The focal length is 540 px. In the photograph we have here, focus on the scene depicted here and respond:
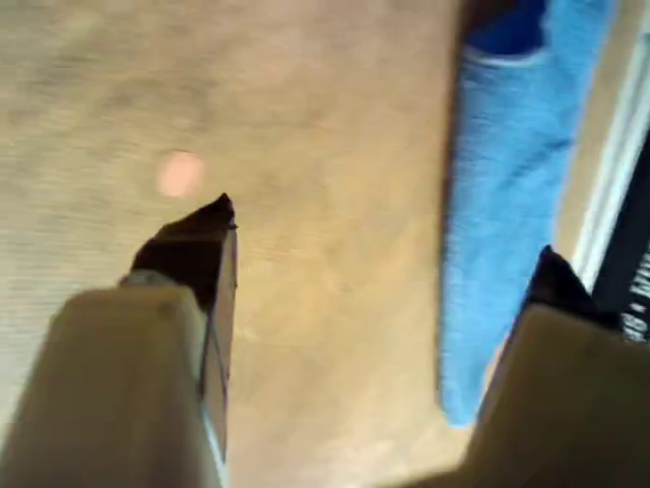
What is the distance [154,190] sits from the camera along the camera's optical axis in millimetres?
126

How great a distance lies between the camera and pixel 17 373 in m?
0.118

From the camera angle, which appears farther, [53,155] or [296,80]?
[296,80]

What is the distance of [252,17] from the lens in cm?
12.7

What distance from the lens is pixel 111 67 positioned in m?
0.105

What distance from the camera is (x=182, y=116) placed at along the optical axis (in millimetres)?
123

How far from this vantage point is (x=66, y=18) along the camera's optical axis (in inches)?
3.75

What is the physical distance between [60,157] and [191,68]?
35 mm

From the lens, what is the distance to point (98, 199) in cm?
11.5

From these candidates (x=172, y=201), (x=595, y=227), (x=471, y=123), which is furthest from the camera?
(x=595, y=227)

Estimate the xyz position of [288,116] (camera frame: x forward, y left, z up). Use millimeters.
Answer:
(151, 5, 38)

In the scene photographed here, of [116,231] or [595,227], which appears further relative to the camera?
[595,227]

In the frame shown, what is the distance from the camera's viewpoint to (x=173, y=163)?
126mm

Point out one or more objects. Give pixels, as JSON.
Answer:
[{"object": "cloth", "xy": [507, 202]}]

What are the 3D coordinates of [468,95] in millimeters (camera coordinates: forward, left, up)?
(212, -65, 62)

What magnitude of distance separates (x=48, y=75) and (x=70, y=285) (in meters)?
0.046

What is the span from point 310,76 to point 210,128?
1.45 inches

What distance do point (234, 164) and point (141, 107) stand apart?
0.108 feet
